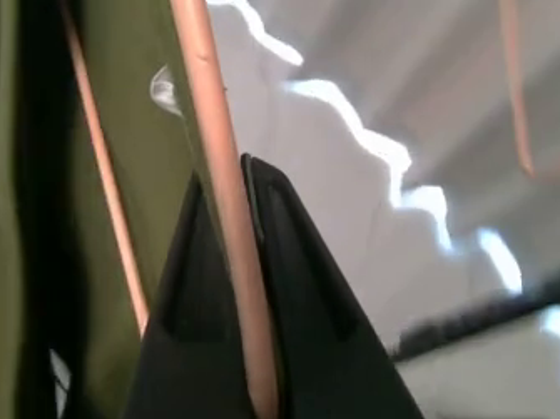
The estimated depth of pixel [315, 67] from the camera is 145.2 centimetres.
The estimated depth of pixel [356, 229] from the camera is 137.5 centimetres.
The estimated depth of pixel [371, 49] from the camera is 135.8 centimetres.
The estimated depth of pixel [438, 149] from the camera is 132.0 centimetres.
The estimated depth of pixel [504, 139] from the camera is 121.2 centimetres.
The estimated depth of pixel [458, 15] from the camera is 113.7 centimetres.
